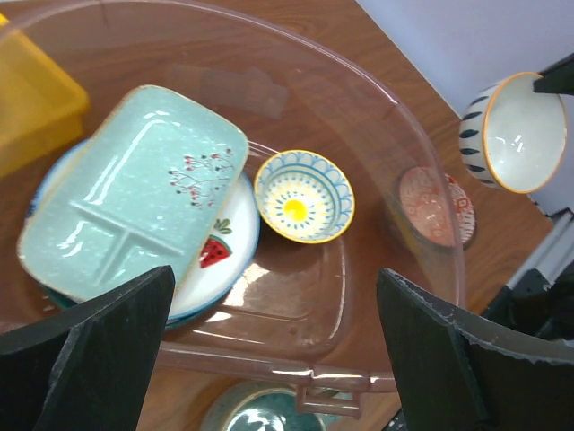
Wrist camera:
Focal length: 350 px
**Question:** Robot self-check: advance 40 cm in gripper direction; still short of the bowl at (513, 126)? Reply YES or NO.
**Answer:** NO

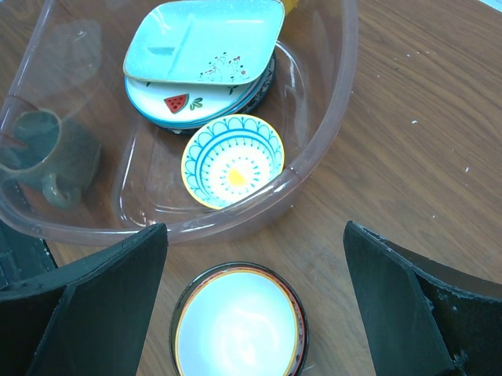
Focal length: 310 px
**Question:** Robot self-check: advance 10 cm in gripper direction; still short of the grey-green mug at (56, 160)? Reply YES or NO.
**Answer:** YES

